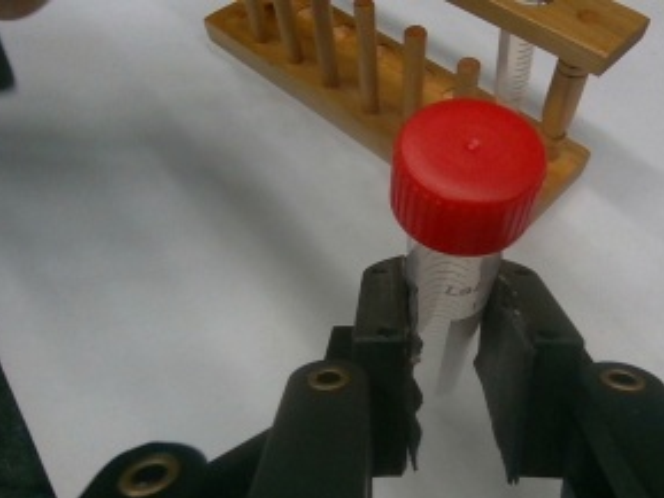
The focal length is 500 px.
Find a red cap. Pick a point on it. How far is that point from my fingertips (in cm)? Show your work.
Where the fingertips would meet: at (436, 303), depth ≈ 11.2 cm
Red cap: at (469, 154), depth ≈ 5.4 cm
Forward = object depth - fingertip depth = 5.4 - 11.2 = -5.8 cm
Right of the fingertips ≈ -0.1 cm
Down from the fingertips ≈ -2.0 cm
Straight-line distance = sqrt(forward^2 + right^2 + down^2) = sqrt((-5.8)^2 + (-0.1)^2 + (-2.0)^2) = 6.1 cm
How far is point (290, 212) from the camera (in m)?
0.248
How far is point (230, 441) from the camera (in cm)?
18.8
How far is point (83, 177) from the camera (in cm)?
25.9
